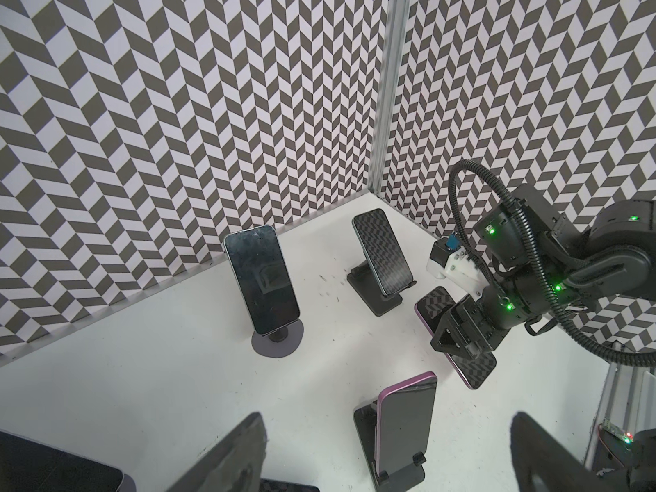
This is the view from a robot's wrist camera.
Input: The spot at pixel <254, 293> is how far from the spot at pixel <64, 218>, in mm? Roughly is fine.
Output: Around 275 mm.
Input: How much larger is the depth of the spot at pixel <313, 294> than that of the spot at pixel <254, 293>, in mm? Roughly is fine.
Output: Around 133 mm.
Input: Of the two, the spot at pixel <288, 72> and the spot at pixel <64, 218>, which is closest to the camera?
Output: The spot at pixel <64, 218>.
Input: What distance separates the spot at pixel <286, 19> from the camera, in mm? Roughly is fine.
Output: Around 510 mm.
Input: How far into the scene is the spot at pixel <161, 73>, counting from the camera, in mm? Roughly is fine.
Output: Around 453 mm.
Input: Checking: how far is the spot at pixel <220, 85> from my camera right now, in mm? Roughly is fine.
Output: Around 502 mm.
